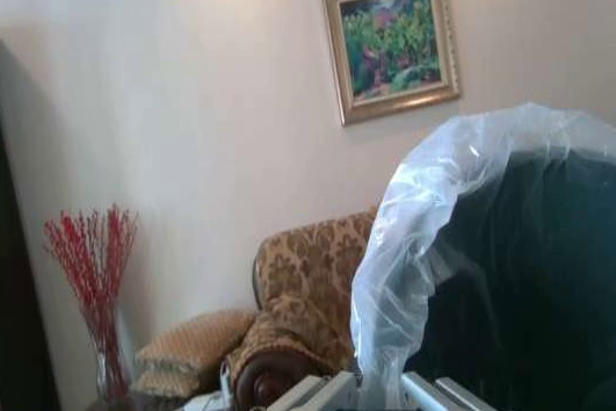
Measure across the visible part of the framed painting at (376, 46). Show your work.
Actual size ≈ 81.8 cm
Opposite edges: (333, 54), (453, 34)
Apparent size = √((453 - 333)² + (54 - 34)²) = 122 px
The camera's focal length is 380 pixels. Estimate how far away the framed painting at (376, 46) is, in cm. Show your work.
Depth = focal length · actual size / apparent size = 380 · 81.8 / 122 = 254.8 cm
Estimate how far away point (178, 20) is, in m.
2.21
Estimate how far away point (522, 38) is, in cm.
263.2
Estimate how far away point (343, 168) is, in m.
2.40
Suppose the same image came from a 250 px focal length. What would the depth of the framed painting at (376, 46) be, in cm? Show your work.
Depth = focal length · actual size / apparent size = 250 · 81.8 / 122 = 167.6 cm
